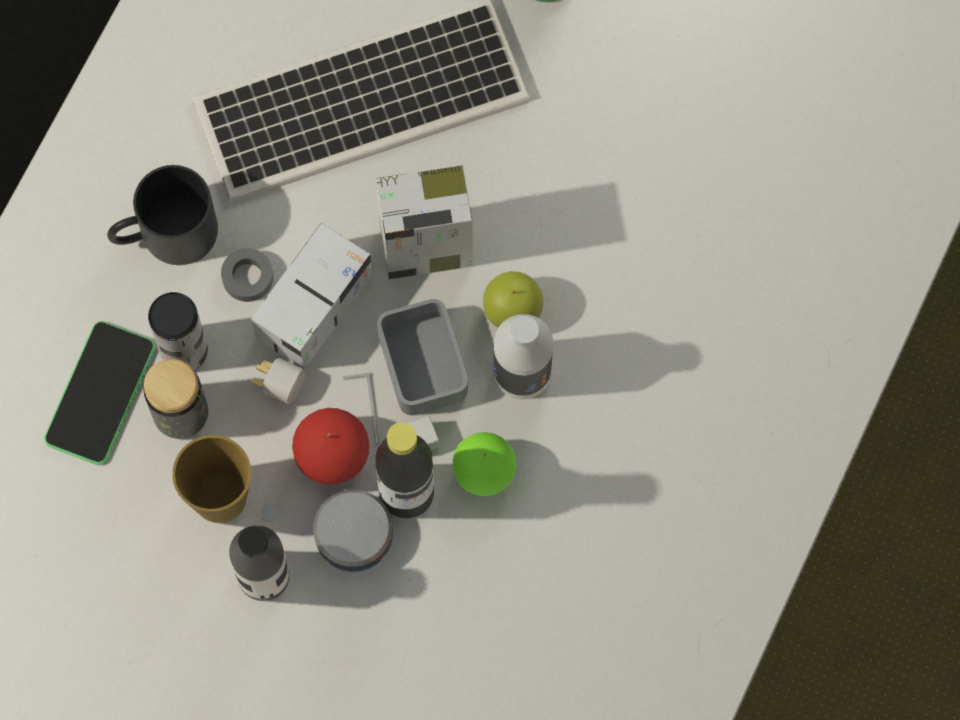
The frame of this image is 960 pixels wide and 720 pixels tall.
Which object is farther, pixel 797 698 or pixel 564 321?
pixel 797 698

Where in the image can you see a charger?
[280, 379]

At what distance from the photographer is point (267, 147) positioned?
132.22 inches

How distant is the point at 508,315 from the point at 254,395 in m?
0.294

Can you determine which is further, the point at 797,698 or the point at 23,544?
the point at 797,698

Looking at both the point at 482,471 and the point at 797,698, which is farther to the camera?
the point at 797,698

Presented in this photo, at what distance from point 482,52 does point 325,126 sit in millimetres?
198

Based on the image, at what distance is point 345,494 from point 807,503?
0.502 metres

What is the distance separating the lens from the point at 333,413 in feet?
10.558

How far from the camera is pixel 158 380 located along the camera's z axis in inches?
125.12

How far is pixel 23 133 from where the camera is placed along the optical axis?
147.19 inches

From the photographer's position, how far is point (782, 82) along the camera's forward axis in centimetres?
340.0

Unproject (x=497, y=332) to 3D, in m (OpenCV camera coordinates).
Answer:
(0.019, -0.029, 3.197)

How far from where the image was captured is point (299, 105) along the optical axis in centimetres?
337.3

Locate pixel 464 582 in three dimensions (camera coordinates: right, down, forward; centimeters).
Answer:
(-1.7, 24.0, 323.5)

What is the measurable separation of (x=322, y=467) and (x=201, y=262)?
0.973 feet

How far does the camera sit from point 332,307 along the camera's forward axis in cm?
324.7

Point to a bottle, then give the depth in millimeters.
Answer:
(259, 563), 3099 millimeters

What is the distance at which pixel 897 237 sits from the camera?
10.982 ft
